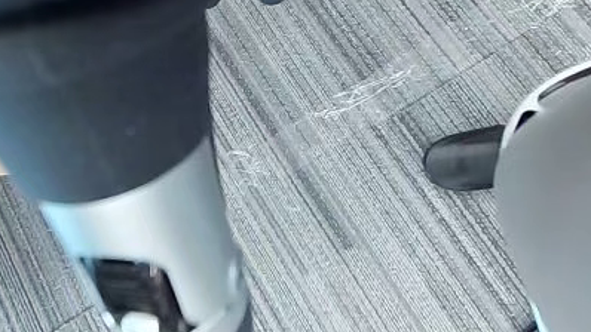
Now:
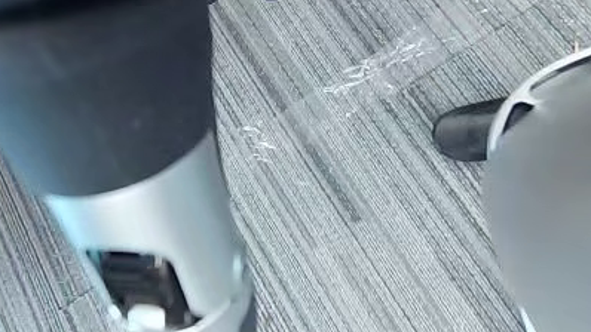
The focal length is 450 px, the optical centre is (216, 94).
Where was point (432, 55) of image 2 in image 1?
[422, 82]
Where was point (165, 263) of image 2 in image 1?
on the gripper
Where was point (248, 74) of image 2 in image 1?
[238, 97]
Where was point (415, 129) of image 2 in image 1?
[405, 156]
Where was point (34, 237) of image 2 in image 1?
[18, 262]
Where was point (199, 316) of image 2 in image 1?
on the gripper
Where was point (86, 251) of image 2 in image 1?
on the gripper
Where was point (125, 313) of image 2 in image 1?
on the gripper
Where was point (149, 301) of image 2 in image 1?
on the gripper
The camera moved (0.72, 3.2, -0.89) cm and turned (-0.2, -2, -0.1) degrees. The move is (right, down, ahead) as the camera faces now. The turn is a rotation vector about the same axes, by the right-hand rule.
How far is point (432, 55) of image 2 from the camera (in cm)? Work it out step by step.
In image 1: (422, 82)
Lens distortion: small
Without the rotation = (422, 82) rotated by (0.2, 2, 0.1) degrees = (441, 81)
Parallax in y = 81 − 55 = 26 px
Pixels from centre = 81 − 94 = -13 px
Depth = (focal length × move down − pixels from centre × move ahead) ÷ parallax = (450 × 3.2 − (-13) × (-0.89)) ÷ 26 = (1440 − 11.57) ÷ 26 = 1428.43 ÷ 26 = 54.9 cm
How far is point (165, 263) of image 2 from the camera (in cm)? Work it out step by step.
In image 1: it moves with the camera, so can't triangulate
Depth ≈ 6.2 cm
